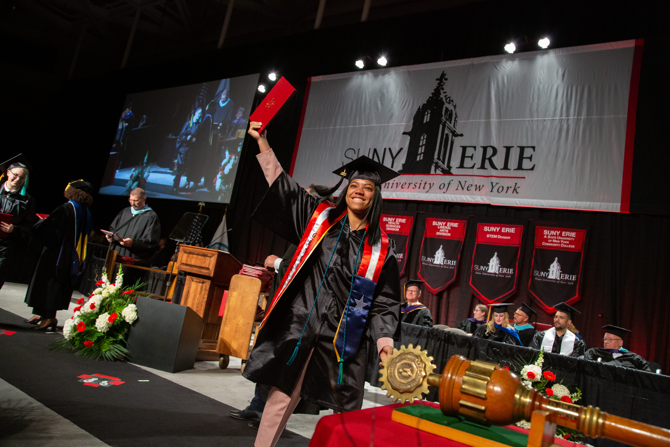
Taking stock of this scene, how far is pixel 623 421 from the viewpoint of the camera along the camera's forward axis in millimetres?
548

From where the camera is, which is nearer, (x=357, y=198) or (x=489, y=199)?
(x=357, y=198)

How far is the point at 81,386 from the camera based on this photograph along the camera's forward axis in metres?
2.93

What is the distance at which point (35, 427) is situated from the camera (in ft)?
6.86

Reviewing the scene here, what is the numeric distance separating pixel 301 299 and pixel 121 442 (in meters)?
1.12

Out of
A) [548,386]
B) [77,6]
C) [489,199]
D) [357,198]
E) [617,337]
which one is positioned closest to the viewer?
[357,198]

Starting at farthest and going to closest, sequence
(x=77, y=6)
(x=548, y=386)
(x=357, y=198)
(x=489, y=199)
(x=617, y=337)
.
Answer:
1. (x=77, y=6)
2. (x=489, y=199)
3. (x=617, y=337)
4. (x=548, y=386)
5. (x=357, y=198)

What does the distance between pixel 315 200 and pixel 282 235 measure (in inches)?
9.5

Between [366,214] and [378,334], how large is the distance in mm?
549

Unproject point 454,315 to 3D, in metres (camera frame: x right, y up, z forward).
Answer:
(1.93, -1.49, 7.19)

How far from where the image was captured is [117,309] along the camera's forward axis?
4.05m

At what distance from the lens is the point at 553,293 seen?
6.50m

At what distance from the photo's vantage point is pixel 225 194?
31.6 ft

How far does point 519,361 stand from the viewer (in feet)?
13.5

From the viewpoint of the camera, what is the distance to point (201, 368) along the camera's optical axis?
14.0 ft

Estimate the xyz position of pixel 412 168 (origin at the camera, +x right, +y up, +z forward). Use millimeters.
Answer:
(1338, 942, 7672)

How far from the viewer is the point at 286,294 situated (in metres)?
1.91

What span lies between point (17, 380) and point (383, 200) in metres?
5.67

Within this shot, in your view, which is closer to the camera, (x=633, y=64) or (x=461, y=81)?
(x=633, y=64)

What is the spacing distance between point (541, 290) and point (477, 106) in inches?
121

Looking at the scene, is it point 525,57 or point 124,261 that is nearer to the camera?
point 124,261

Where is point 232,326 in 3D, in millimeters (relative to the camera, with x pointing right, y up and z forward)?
(-938, -942, 4047)

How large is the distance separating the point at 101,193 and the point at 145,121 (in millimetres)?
2361
